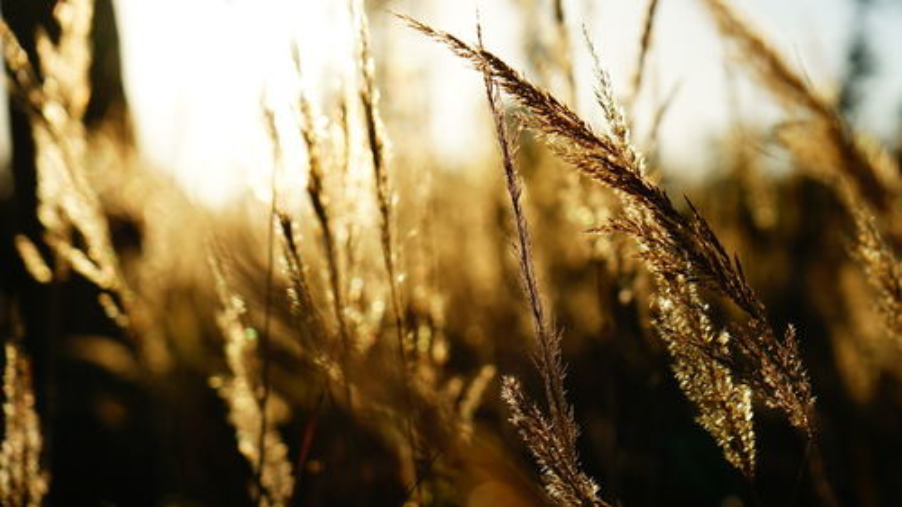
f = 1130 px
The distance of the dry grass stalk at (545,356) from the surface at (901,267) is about 0.179 metres.
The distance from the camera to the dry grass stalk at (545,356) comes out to 0.440 metres.
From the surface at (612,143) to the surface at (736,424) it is 0.132 metres.
